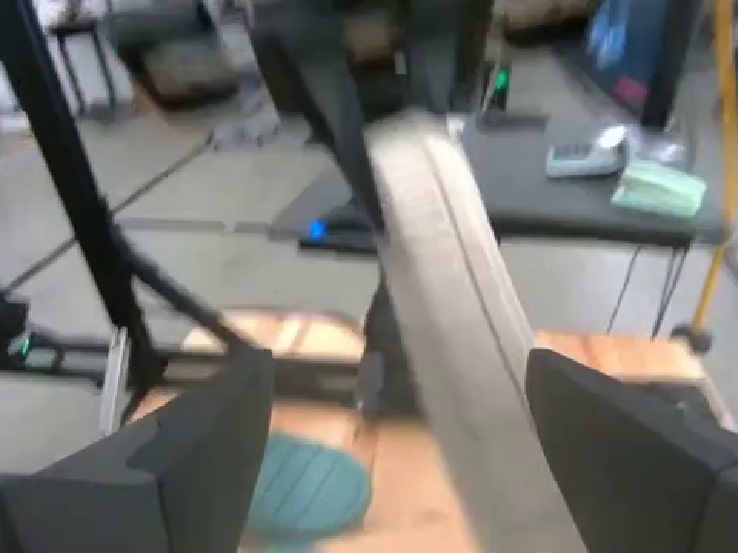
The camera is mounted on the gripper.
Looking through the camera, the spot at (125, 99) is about 538.4cm away.
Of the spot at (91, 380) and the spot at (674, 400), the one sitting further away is the spot at (91, 380).
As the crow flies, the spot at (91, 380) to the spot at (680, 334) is 92.6cm.
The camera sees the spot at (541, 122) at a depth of 118.1cm.
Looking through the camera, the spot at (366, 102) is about 16.9cm away.
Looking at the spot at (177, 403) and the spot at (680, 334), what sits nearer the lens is the spot at (177, 403).
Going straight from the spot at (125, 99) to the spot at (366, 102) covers 615.1cm.
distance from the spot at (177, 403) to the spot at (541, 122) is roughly 124.8cm
